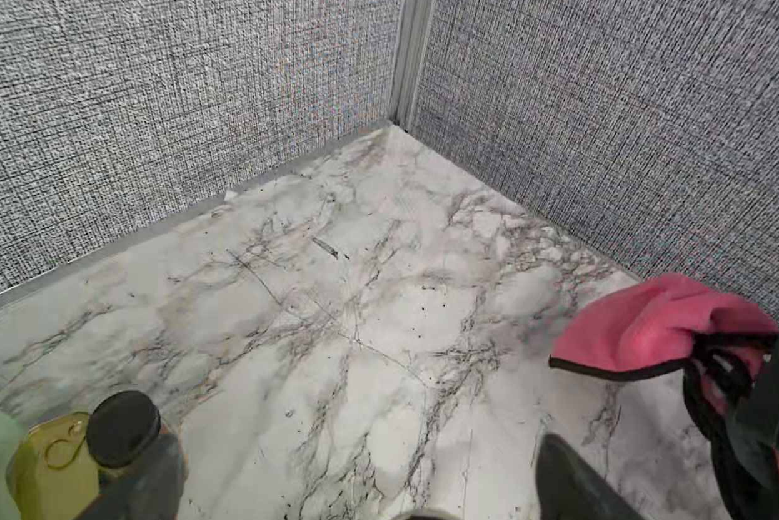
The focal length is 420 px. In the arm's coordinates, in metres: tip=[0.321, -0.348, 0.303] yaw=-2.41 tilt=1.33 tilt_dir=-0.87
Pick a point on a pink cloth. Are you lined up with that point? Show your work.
Pink cloth: at (632, 331)
Spot straight below the gripper: below the image
Error right in the image ≈ 0.259 m
Error up in the image ≈ 0.169 m
Image right, in the arm's axes = (cos(yaw), sin(yaw)) = (cos(-2.41), sin(-2.41)) = (-0.744, -0.668)
Image up, in the arm's axes = (-sin(yaw), cos(yaw)) = (0.668, -0.744)
Move = error right * image right + error up * image up = 0.259 * (-0.744, -0.668) + 0.169 * (0.668, -0.744) = (-0.080, -0.299) m
Target = tip + move = (0.321, -0.348) + (-0.080, -0.299) = (0.241, -0.647) m
Distance to move = sqrt((-0.080)^2 + (-0.299)^2) = 0.310 m
Lined up (within 0.02 m)? 0.310 >= 0.02, so no
